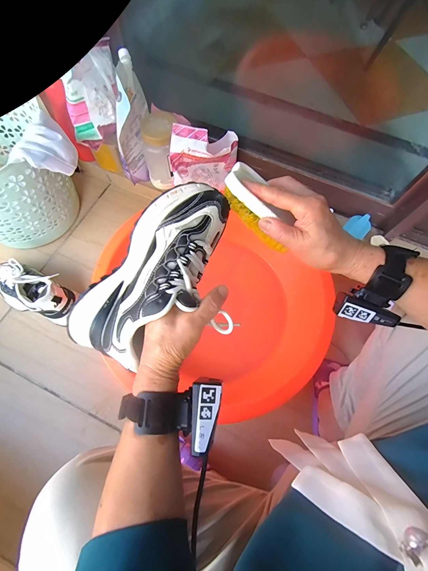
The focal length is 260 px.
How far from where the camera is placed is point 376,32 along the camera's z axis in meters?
1.10

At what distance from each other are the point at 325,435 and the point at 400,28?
1616 mm

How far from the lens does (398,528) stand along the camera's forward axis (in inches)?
6.22

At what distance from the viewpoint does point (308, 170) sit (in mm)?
694

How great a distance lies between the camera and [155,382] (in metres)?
0.25

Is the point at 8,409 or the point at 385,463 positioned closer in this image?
the point at 385,463

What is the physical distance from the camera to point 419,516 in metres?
0.16

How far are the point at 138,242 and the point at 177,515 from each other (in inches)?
10.86

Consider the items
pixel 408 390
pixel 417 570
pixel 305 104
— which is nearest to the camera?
pixel 417 570

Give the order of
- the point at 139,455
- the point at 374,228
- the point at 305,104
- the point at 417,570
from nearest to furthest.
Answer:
the point at 417,570, the point at 139,455, the point at 374,228, the point at 305,104

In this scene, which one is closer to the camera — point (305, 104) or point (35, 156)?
point (35, 156)

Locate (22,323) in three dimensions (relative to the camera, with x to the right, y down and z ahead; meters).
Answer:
(-0.506, 0.099, 0.683)

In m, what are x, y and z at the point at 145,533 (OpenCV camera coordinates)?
(-0.055, 0.197, 0.210)

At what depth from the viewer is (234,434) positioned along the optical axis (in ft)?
2.01

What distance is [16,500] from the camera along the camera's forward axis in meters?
0.54

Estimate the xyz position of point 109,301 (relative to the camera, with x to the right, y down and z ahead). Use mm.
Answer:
(-125, 19, 307)

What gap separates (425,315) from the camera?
293 millimetres

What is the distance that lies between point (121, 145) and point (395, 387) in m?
0.75

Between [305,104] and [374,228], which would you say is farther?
[305,104]

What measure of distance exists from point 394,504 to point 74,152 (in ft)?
2.46

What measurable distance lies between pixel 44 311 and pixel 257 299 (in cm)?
54.2

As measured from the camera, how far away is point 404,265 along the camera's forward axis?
0.28m

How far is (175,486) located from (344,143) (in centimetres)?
97.7
